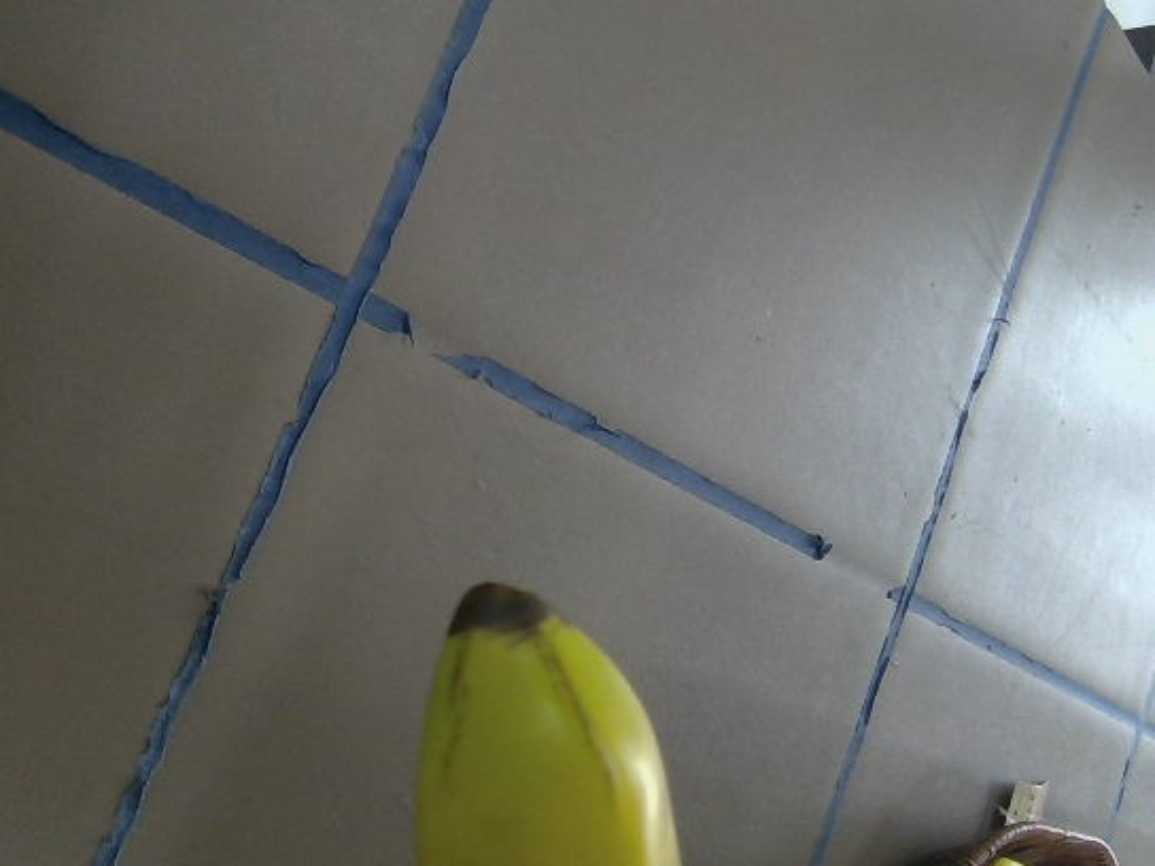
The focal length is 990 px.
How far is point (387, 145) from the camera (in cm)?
34.1
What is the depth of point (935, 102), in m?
0.525
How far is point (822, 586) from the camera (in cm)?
51.7
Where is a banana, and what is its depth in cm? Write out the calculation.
Pixel: (544, 788)
Opposite edges: (423, 741), (654, 741)
Apparent size = 654 - 423 = 231 px
True size ≈ 3.6 cm
Depth = focal length × true size / apparent size = 990 × 3.6 / 231 = 15.4 cm
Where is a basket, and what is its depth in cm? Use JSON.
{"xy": [1054, 852], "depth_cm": 64.7}
